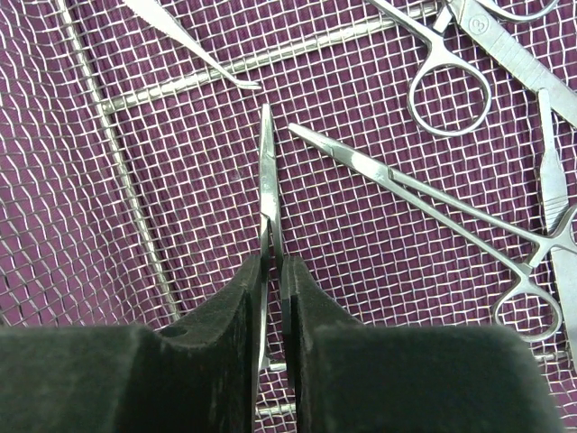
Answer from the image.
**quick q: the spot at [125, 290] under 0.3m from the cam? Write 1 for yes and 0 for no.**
1

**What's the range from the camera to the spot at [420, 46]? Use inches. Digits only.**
5.1

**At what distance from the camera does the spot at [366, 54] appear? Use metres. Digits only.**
0.134

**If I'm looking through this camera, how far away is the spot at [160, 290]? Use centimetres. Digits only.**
16.2

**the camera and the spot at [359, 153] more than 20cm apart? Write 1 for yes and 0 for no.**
0

